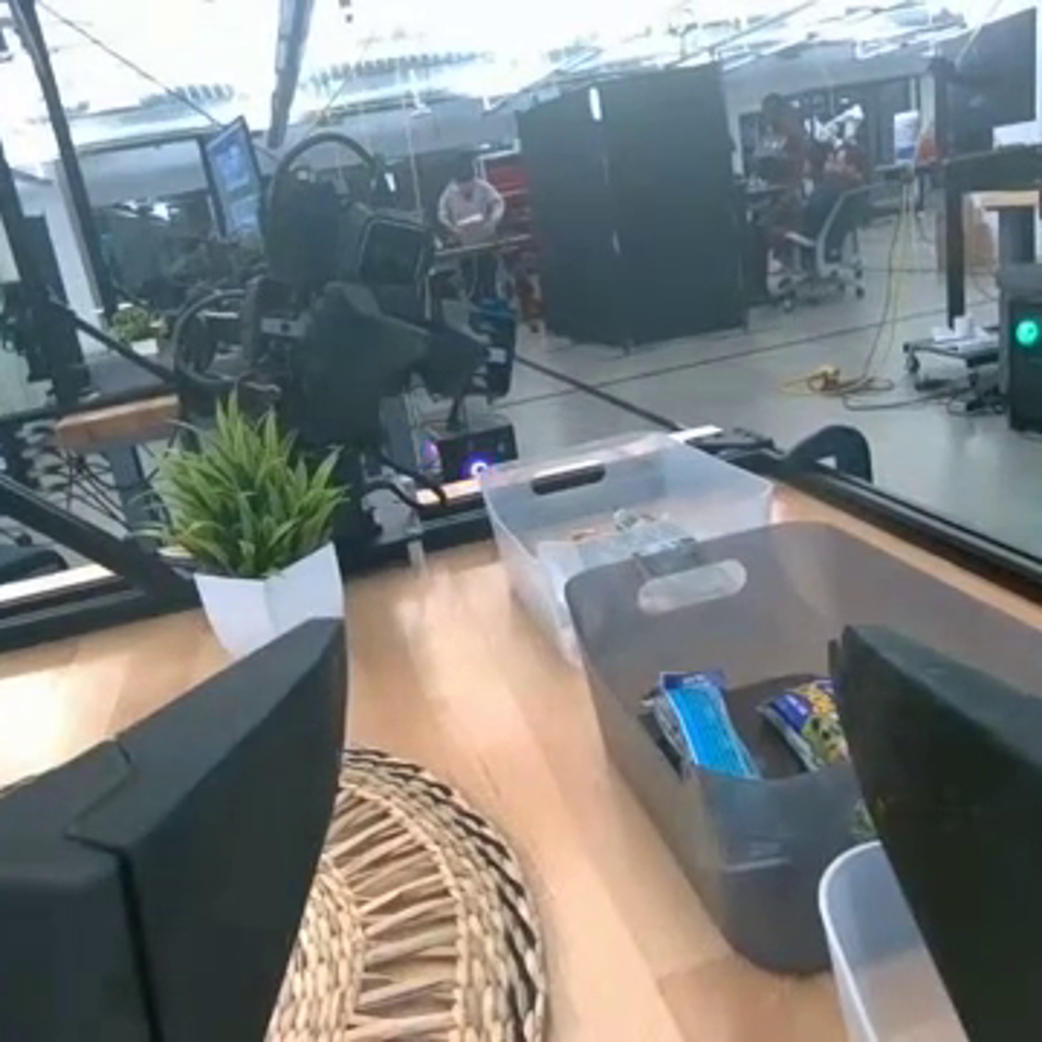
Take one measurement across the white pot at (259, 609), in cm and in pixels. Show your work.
Physical size ≈ 8.3 cm
Edges: (209, 617), (339, 588)
Size in the image = √((339 − 209)² + (617 − 588)²) = 133 px
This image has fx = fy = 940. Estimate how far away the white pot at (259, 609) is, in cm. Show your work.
Depth = focal length × physical size / size in the image = 940 × 8.3 / 133 = 58.7 cm
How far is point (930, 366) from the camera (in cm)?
448.9
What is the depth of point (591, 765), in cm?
44.2
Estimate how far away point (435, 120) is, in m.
4.82
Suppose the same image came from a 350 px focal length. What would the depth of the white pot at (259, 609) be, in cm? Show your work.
Depth = focal length × physical size / size in the image = 350 × 8.3 / 133 = 21.8 cm
